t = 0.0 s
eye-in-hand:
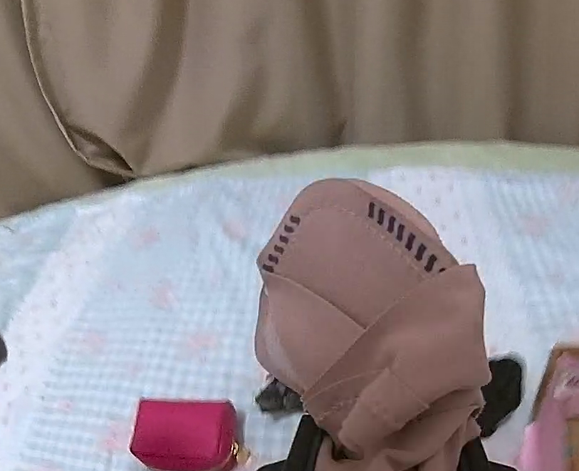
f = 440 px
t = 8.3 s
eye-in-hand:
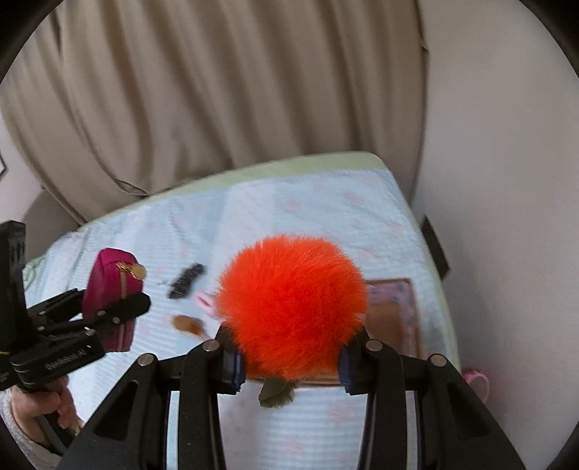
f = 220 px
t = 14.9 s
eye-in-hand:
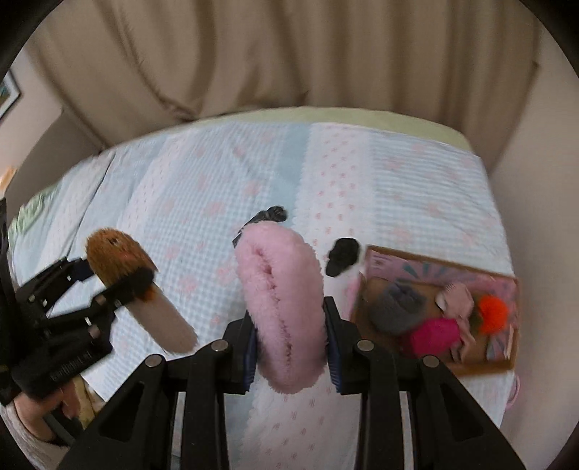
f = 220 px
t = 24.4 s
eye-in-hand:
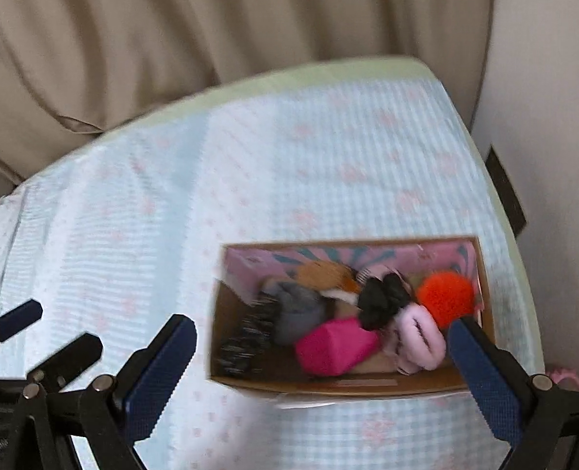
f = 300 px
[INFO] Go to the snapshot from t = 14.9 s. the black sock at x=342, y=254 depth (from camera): 36.2 centimetres
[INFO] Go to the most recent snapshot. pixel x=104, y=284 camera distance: 51.8 centimetres
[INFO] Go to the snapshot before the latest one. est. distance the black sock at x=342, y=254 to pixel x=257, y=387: 26.6 centimetres
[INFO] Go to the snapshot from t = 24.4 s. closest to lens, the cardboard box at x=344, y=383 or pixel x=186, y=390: the cardboard box at x=344, y=383
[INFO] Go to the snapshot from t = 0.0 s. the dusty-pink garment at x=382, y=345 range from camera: 8.5 centimetres
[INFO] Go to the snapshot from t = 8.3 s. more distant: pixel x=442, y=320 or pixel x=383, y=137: pixel x=383, y=137
